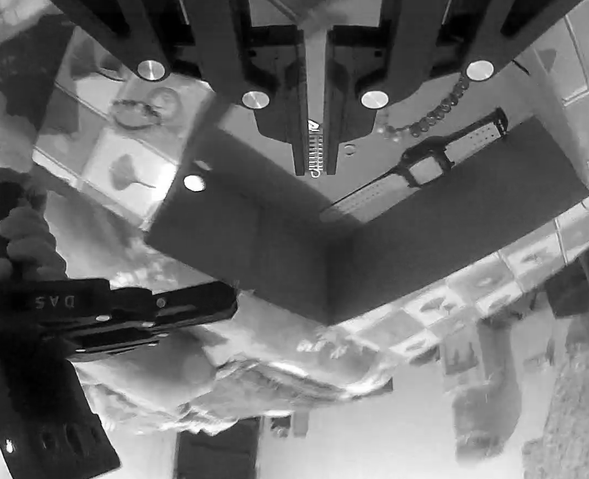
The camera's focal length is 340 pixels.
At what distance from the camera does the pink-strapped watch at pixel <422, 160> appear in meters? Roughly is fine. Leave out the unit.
0.30

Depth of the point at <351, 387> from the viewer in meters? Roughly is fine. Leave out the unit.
0.74

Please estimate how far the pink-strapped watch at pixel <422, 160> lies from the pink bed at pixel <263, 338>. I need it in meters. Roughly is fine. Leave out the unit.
0.43

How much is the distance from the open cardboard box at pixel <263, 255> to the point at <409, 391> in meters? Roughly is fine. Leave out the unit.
1.87

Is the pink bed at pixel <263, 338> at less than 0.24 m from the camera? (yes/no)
No

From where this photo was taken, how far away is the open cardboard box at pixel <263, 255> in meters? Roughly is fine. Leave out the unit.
0.34

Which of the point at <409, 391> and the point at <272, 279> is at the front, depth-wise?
point at <272, 279>

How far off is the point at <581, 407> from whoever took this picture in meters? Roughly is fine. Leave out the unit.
0.99

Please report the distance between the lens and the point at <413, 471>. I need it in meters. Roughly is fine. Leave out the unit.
1.50

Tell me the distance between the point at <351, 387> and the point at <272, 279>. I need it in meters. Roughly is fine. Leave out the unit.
0.53

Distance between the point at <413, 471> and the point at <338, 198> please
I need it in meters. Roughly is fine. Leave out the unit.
1.88

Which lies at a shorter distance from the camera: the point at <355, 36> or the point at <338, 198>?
point at <355, 36>

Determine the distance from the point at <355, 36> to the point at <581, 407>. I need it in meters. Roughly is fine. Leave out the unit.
1.81

